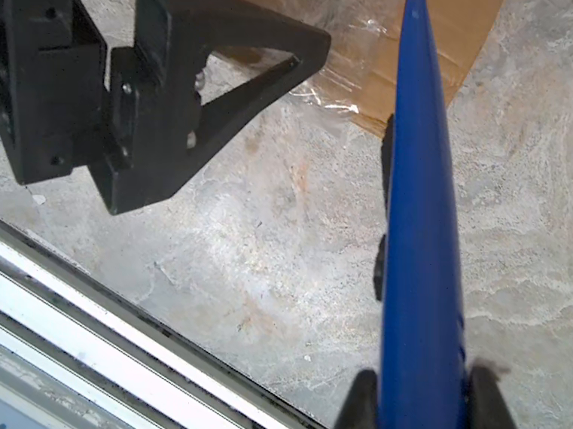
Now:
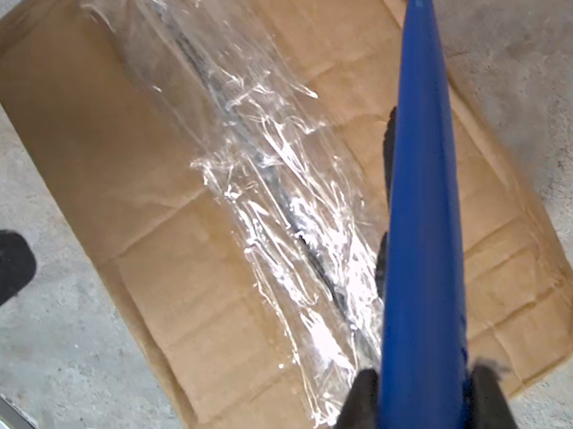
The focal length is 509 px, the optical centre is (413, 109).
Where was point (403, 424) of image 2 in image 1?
on the gripper
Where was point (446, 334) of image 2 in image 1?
on the gripper
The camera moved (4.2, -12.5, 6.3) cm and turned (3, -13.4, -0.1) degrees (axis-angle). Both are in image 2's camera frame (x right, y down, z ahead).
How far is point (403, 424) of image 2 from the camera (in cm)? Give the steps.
Match in image 1: it moves with the camera, so can't triangulate
Depth by eye ≈ 7.2 cm
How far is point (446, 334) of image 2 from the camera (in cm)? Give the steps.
Match in image 1: it moves with the camera, so can't triangulate
Depth by eye ≈ 7.7 cm
